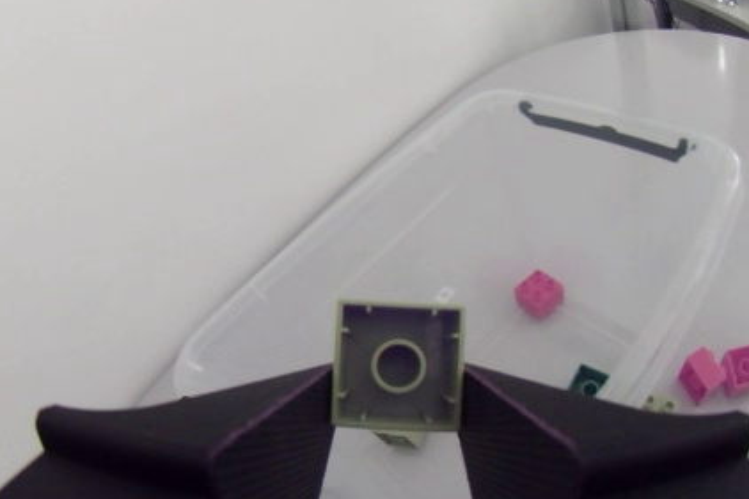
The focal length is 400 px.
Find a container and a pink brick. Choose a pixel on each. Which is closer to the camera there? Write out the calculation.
Container: pixel (625, 137), depth ≈ 20.5 cm
Pink brick: pixel (540, 292), depth ≈ 32.5 cm
Comparison: 20.5 < 32.5
Closer: container
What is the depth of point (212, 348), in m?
0.207
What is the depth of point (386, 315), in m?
0.100
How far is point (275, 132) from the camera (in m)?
0.502
